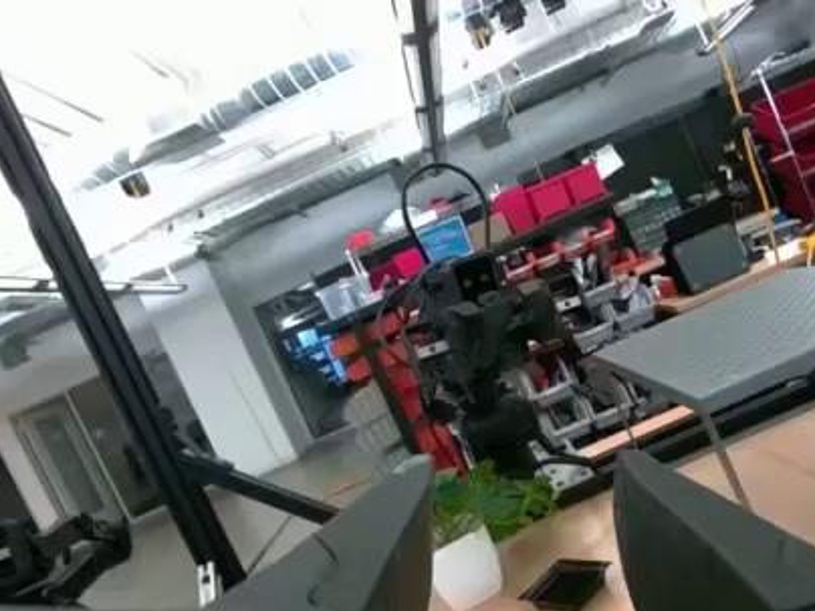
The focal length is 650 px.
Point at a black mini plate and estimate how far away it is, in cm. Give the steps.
Position in the image: (569, 583)
Endpoints: (543, 610), (593, 560)
Size in pixels = √((593 − 543)² + (610 − 560)²) = 71 px
Real size ≈ 6.4 cm
Depth = focal length × real size / size in pixels = 650 × 6.4 / 71 = 58.6 cm
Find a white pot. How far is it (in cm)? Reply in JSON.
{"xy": [467, 565], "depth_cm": 60.0}
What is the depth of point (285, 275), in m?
4.988
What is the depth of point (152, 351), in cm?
493.8
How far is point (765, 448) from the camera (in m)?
0.676
